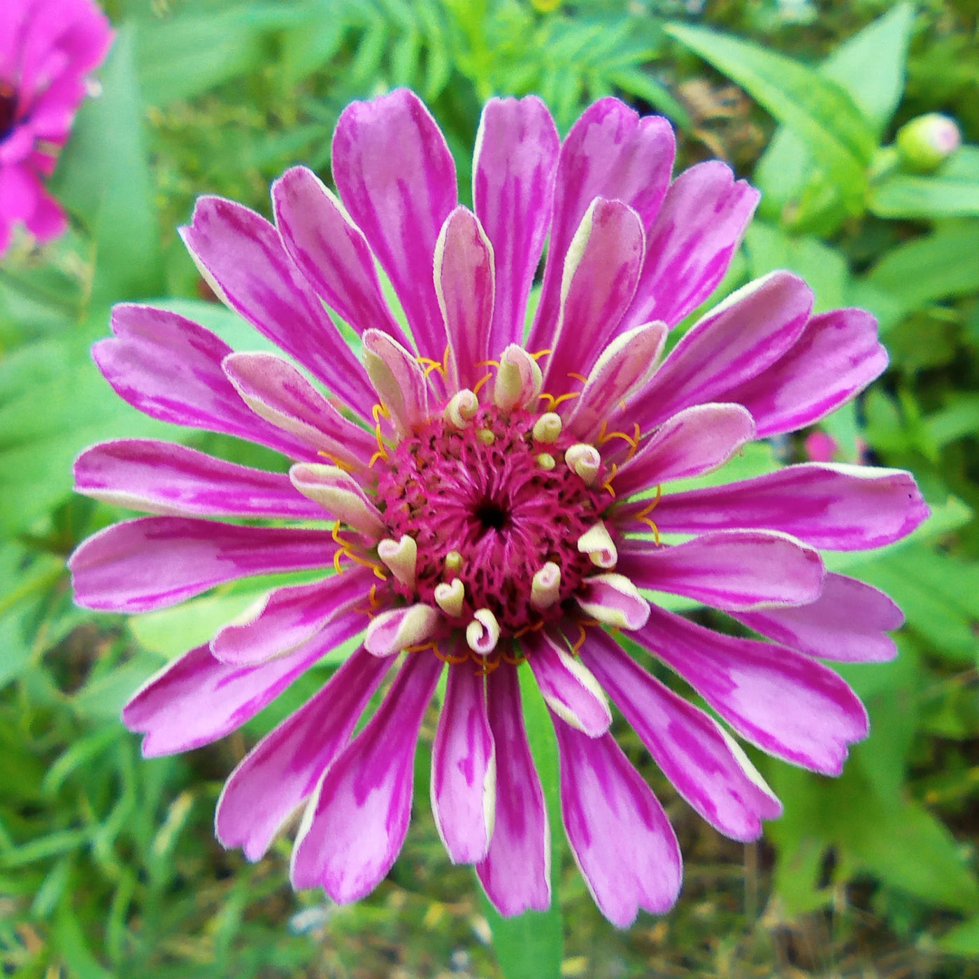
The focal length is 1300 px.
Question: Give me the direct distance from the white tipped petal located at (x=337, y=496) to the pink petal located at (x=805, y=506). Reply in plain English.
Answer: It comes to 3.9 centimetres.

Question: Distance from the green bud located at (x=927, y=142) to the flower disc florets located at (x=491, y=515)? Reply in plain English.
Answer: approx 6.5 centimetres

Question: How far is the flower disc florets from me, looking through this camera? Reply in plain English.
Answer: It's roughly 11.8 centimetres from the lens.

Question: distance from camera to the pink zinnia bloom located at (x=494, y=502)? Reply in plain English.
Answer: Roughly 11.7 centimetres from the viewpoint.

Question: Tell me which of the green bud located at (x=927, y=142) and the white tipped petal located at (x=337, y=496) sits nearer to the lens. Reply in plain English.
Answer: The white tipped petal, I think.

